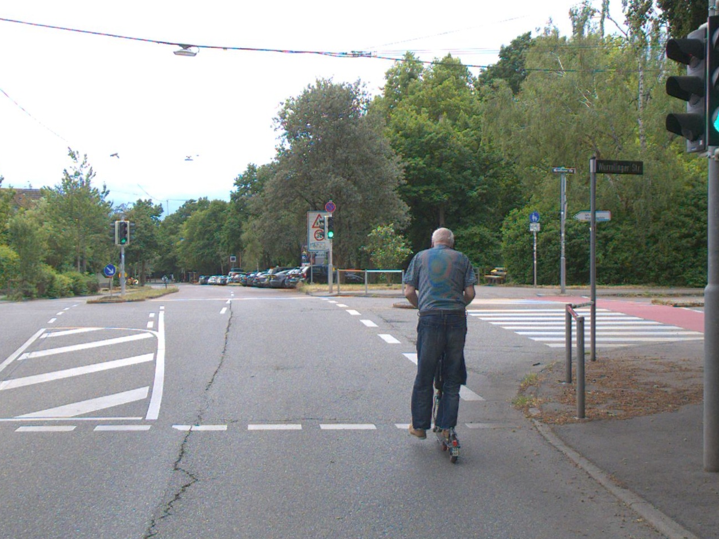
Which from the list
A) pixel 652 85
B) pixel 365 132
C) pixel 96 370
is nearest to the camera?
pixel 96 370

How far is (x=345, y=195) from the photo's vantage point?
44922mm

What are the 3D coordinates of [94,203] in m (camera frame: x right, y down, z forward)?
(-16.91, -4.06, 58.41)

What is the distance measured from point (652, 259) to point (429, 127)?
21681mm

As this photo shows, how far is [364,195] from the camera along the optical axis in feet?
152

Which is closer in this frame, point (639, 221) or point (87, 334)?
point (87, 334)

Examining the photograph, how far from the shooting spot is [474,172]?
5643 centimetres

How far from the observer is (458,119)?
6527cm

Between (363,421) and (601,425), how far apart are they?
2.28m

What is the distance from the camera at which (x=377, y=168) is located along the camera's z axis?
46.8 m

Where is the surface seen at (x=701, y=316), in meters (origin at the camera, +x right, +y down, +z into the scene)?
(8.22, 1.08, 22.09)

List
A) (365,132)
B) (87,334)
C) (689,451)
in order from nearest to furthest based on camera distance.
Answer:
(689,451)
(87,334)
(365,132)

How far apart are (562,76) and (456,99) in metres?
25.2

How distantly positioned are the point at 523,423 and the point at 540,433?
43 cm

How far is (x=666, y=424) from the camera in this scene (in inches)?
335

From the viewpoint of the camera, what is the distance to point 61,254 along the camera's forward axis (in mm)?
65695

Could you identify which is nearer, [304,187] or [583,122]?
[583,122]

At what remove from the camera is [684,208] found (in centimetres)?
3643

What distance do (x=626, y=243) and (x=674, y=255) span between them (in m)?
2.12

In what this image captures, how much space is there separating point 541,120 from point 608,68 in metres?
3.50

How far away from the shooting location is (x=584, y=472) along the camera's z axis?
681 centimetres

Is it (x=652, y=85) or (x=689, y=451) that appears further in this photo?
(x=652, y=85)

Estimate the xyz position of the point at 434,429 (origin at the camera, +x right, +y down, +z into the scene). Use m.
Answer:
(0.62, 1.26, 7.59)
